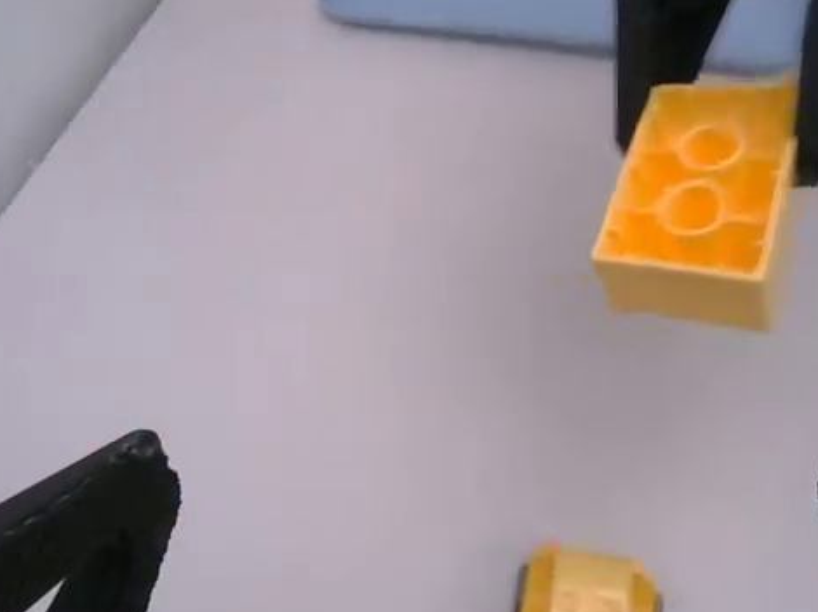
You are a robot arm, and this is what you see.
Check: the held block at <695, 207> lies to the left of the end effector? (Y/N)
N.
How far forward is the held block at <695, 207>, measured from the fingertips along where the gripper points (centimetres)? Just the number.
5
